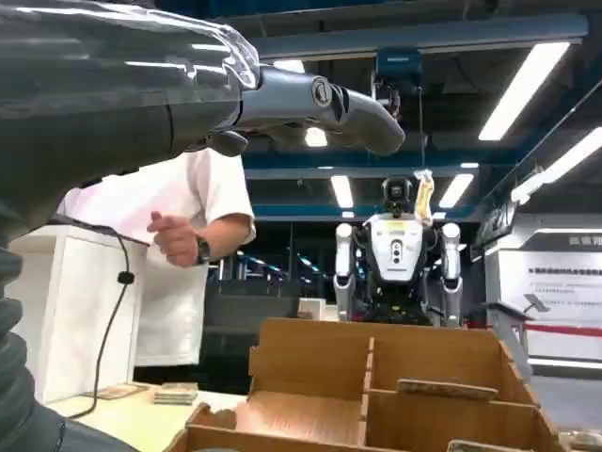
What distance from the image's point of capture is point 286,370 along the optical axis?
33.5cm

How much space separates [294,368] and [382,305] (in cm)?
193.1

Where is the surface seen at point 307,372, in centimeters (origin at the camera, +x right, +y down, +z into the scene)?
(0.5, 11.9, 33.2)

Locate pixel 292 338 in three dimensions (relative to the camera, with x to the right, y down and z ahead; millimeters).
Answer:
(-8, 93, 337)

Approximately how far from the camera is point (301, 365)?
1.093 ft

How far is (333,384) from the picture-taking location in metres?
0.326

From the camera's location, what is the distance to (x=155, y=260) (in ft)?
2.894

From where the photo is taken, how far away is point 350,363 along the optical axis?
1.068 ft

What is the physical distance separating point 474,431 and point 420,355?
8.7 cm

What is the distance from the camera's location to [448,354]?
0.311 metres

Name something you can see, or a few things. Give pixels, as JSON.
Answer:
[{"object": "box", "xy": [379, 395]}]

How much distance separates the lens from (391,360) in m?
0.318

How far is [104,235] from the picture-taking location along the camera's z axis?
2.146ft
